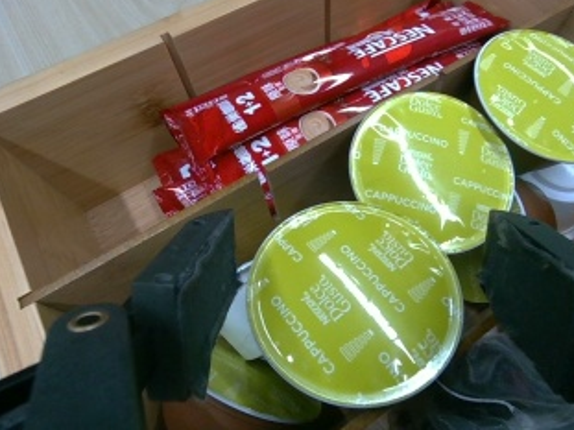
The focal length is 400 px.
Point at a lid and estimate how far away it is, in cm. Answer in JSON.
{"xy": [355, 303], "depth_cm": 9.5}
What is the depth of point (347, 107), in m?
0.159
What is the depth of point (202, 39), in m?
0.152
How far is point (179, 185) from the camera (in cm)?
15.8
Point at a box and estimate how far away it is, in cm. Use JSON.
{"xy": [48, 144], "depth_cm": 14.9}
